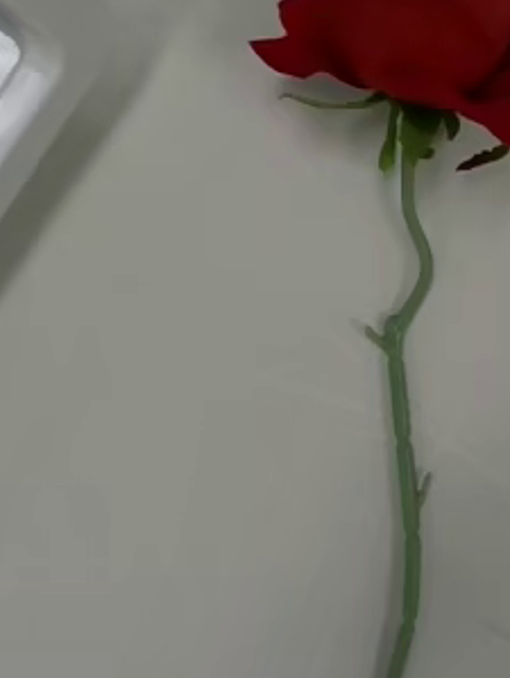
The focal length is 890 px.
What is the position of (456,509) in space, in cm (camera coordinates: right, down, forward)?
(7.3, 6.1, 32.0)

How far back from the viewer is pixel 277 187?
11.80 inches

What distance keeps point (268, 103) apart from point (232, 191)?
3.2 centimetres

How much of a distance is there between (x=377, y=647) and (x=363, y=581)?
26mm

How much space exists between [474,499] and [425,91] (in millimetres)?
150

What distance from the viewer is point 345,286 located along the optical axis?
1.003 feet

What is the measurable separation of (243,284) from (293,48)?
0.273ft

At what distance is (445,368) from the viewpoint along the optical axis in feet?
1.018

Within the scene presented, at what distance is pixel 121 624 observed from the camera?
13.02 inches

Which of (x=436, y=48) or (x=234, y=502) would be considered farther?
(x=234, y=502)

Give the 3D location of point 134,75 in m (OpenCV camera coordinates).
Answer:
(-0.039, -0.087, 0.294)

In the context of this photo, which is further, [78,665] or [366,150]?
[78,665]

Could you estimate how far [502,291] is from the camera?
30.4cm

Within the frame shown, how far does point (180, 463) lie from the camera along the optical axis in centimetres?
31.9

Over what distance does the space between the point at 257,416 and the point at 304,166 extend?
0.288ft

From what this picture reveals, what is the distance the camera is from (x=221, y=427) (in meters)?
0.316

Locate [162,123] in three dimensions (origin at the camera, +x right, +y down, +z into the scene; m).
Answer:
(-0.031, -0.072, 0.297)

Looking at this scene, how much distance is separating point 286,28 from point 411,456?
153mm

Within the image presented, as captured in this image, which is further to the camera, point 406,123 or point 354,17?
point 406,123

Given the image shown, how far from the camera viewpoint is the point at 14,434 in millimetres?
318

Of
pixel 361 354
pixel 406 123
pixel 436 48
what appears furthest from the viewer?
pixel 361 354

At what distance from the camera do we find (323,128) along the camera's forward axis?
0.295 meters

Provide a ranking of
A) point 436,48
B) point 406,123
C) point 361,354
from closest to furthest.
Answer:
point 436,48, point 406,123, point 361,354
